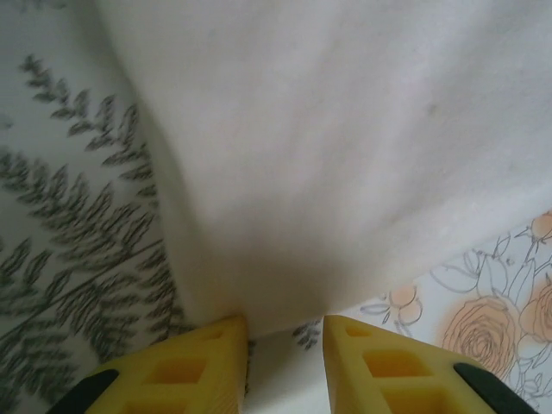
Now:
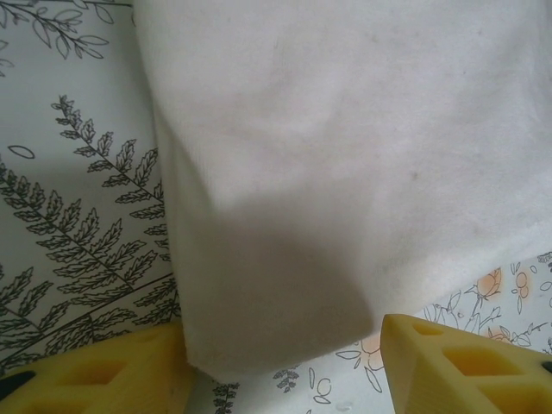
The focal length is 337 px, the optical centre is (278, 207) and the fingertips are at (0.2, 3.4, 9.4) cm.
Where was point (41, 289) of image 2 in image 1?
[42, 258]
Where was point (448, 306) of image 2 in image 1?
[495, 252]
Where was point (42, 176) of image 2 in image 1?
[23, 145]
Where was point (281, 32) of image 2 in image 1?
out of view
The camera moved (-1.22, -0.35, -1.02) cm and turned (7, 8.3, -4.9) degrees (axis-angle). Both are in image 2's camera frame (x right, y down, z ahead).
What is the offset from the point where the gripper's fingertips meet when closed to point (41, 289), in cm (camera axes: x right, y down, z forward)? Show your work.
Match in image 1: (42, 258)
Lens distortion: small
Corrected for the turn = (42, 258) rotated by (-7, -8.3, 4.9) degrees = (-53, 285)
Shift in x = -53 − 41 = -94 px
Pixels from centre = -53 − 278 = -331 px
Depth = (focal length × move right − pixels from centre × move ahead) ÷ shift = (337 × (-1.22) − (-331) × (-1.02)) ÷ (-94) = (-411.14 − 337.62) ÷ (-94) = -748.76 ÷ (-94) = 8.0 cm
Right of the camera = (x − centre x) × depth ÷ focal length = (41 − 278) × 8.0 ÷ 337 = -5.6 cm
Down from the camera = (y − centre y) × depth ÷ focal length = (289 − 207) × 8.0 ÷ 337 = 1.9 cm
Offset = (right, down, depth) − fingertips = (-5.6, 1.9, 8.0) − (0.2, 3.4, 9.4) = (-5.8, -1.5, -1.4) cm
If I closed now, would that point be between the fingertips? no
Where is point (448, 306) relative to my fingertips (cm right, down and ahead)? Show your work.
Match in image 1: (495, 252)
Lens distortion: small
Corrected for the turn = (495, 252) rotated by (-7, -8.3, 4.9) degrees = (430, 305)
Shift in x = 430 − 448 = -18 px
Pixels from centre = 430 − 278 = 152 px
Depth = (focal length × move right − pixels from centre × move ahead) ÷ shift = (337 × (-1.22) − 152 × (-1.02)) ÷ (-18) = (-411.14 − (-155.04)) ÷ (-18) = -256.1 ÷ (-18) = 14.2 cm
Right of the camera = (x − centre x) × depth ÷ focal length = (448 − 278) × 14.2 ÷ 337 = 7.2 cm
Down from the camera = (y − centre y) × depth ÷ focal length = (306 − 207) × 14.2 ÷ 337 = 4.2 cm
Offset = (right, down, depth) − fingertips = (7.2, 4.2, 14.2) − (0.2, 3.4, 9.4) = (7.0, 0.8, 4.8) cm
If I closed now, would that point be between the fingertips? no
